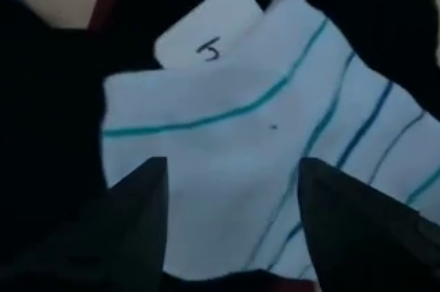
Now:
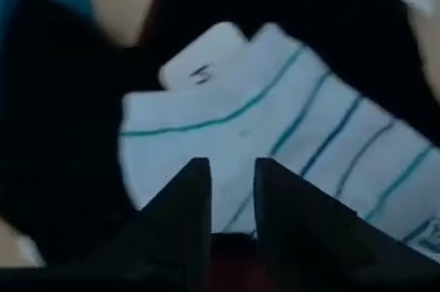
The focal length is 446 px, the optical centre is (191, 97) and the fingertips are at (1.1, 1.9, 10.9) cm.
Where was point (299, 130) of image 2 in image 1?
[333, 121]
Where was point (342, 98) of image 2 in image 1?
[373, 83]
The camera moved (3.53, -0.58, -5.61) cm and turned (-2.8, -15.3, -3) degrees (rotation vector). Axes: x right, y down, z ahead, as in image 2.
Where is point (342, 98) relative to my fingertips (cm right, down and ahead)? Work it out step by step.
Match in image 1: (373, 83)
Lens distortion: small
Without the rotation = (373, 83) rotated by (2.8, 15.3, 3) degrees = (535, 71)
Shift in x = 535 − 342 = 193 px
Pixels from centre = 535 − 191 = 344 px
Depth = (focal length × move right − pixels from centre × move ahead) ÷ shift = (446 × 3.53 − 344 × (-5.61)) ÷ 193 = (1574.38 − (-1929.84)) ÷ 193 = 3504.22 ÷ 193 = 18.2 cm
Right of the camera = (x − centre x) × depth ÷ focal length = (342 − 191) × 18.2 ÷ 446 = 6.2 cm
Down from the camera = (y − centre y) × depth ÷ focal length = (98 − 97) × 18.2 ÷ 446 = 0.0 cm
Offset = (right, down, depth) − fingertips = (6.2, 0.0, 18.2) − (1.1, 1.9, 10.9) = (5.1, -1.9, 7.3) cm
Between the fingers? no
